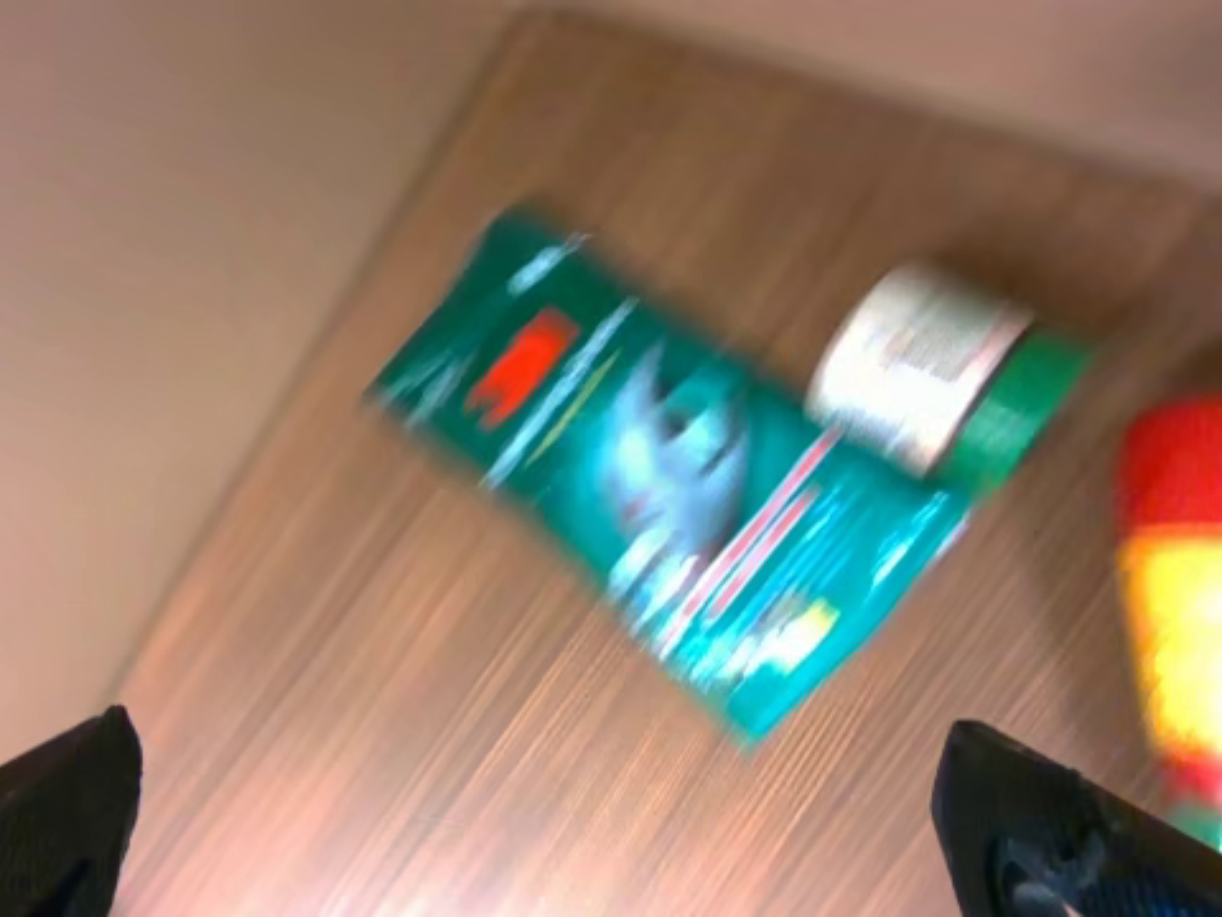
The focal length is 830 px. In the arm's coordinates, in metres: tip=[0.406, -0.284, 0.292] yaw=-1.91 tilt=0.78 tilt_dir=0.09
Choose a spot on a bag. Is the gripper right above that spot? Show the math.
Bag: pixel (752, 533)
Spot straight below the gripper: (794, 700)
Error right in the picture ~ -0.014 m
Error up in the picture ~ 0.075 m
Picture right, in the arm's axes = (cos(yaw), sin(yaw)) = (cos(-1.91), sin(-1.91)) = (-0.333, -0.943)
Picture up, in the arm's axes = (-sin(yaw), cos(yaw)) = (0.943, -0.333)
Move = error right * picture right + error up * picture up = -0.014 * (-0.333, -0.943) + 0.075 * (0.943, -0.333) = (0.075, -0.012) m
Goal = tip + move = (0.406, -0.284) + (0.075, -0.012) = (0.481, -0.296) m
Distance to move = sqrt(0.075**2 + (-0.012)**2) = 0.076 m
Lined up (within 0.02 m)? 0.076 >= 0.02, so no
